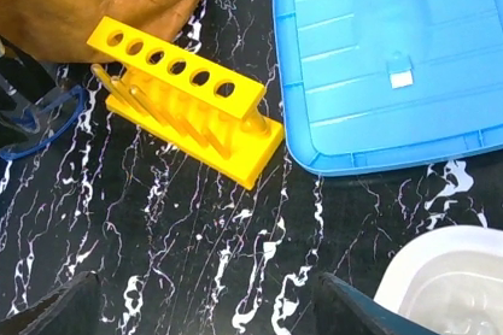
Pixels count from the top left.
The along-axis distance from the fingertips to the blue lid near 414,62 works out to 0.348 metres.
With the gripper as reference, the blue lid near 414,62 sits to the right.
